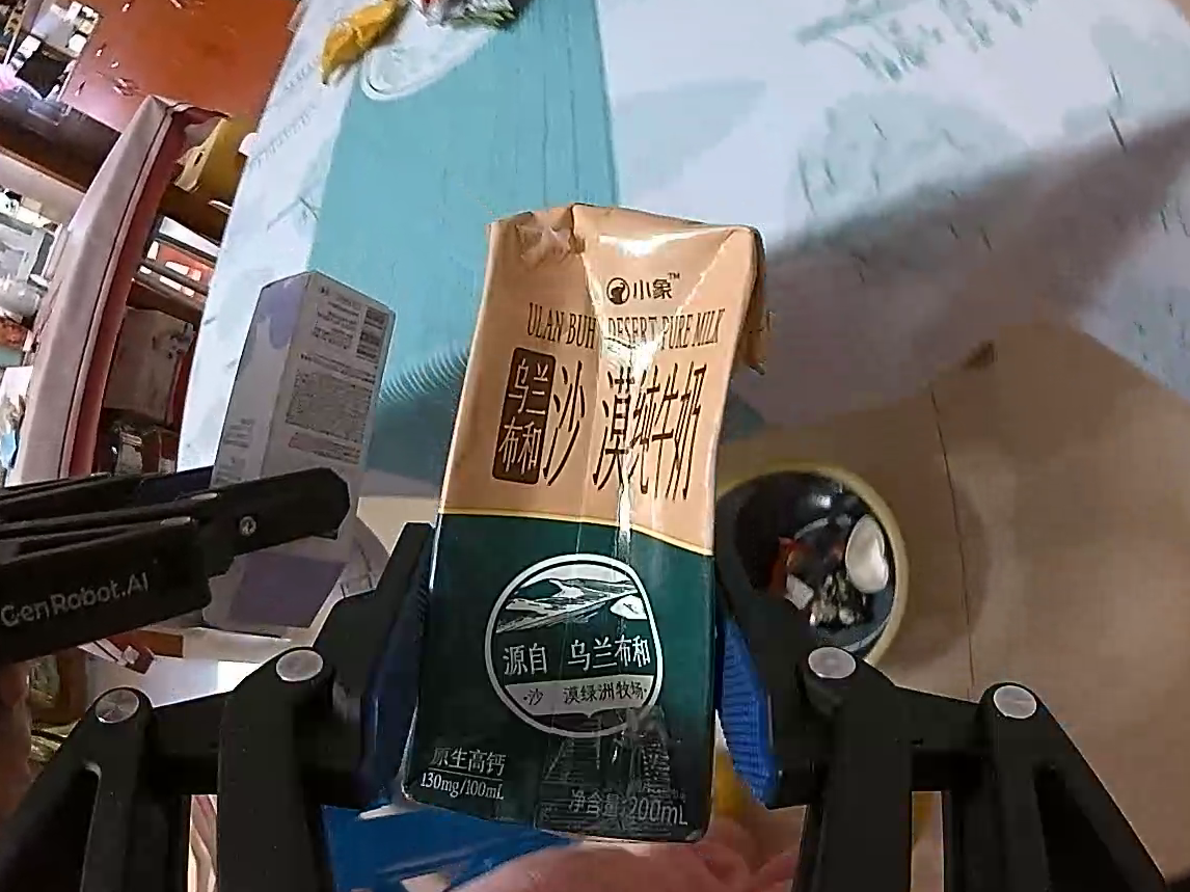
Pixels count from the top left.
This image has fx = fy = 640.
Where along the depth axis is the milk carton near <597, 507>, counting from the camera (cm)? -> 9.6
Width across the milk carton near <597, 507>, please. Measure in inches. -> 1.7
